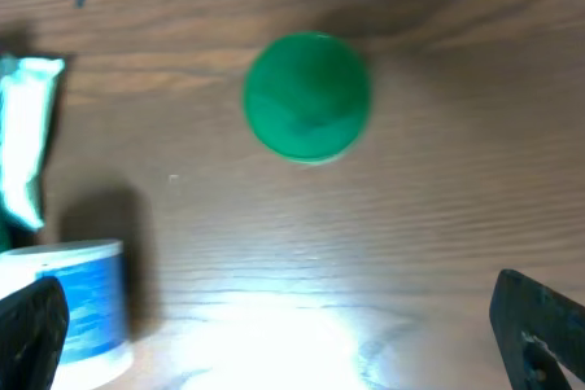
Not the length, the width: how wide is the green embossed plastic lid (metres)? 0.06 meters
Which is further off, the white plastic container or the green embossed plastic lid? the white plastic container
